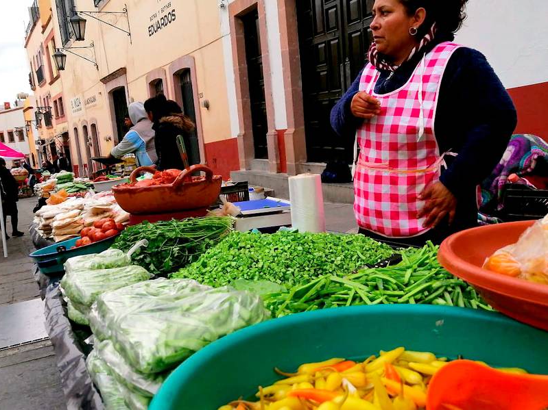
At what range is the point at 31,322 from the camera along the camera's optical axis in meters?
4.39

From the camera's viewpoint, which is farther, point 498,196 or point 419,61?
point 498,196

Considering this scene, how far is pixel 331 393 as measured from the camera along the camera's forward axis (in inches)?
33.5

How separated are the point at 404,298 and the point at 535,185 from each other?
2.86 meters

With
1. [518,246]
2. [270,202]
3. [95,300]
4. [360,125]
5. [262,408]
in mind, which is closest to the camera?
[262,408]

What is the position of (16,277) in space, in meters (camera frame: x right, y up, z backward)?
(-3.80, -1.07, -6.65)

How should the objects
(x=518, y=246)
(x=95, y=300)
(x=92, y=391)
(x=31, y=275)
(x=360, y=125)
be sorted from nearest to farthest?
(x=518, y=246) < (x=92, y=391) < (x=95, y=300) < (x=360, y=125) < (x=31, y=275)

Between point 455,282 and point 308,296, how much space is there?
401 millimetres

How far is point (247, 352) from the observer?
93cm

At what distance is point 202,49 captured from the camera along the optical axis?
36.6 ft

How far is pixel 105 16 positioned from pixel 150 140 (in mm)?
13378

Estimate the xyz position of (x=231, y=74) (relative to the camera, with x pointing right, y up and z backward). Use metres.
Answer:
(-0.97, 2.98, -10.29)

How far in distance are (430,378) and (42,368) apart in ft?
11.5

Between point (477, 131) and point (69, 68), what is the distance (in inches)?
1041

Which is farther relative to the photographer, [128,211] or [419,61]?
[128,211]

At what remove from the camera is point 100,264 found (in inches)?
78.9

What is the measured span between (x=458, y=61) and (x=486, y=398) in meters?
1.37

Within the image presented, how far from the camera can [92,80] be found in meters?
20.9

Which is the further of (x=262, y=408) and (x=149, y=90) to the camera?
(x=149, y=90)

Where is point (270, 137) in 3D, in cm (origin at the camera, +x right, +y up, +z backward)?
(-7, 134, -905)

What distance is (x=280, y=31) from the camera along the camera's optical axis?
8.37m

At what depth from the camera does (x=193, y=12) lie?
36.3 feet

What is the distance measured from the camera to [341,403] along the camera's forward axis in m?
0.81
